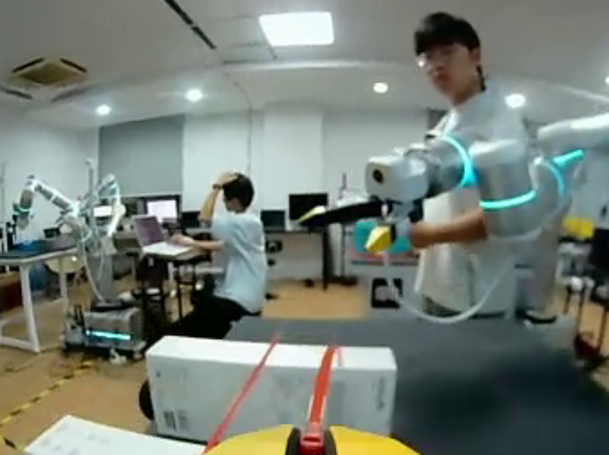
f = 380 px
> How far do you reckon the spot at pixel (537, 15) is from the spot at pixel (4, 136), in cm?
595.6 centimeters.
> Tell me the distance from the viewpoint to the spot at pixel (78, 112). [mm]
4500 millimeters.
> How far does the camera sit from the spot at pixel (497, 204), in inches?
22.4 inches.
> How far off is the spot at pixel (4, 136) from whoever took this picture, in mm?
3755 millimeters.
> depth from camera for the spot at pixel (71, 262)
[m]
3.965 meters.
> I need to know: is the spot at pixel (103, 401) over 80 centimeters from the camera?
Yes.
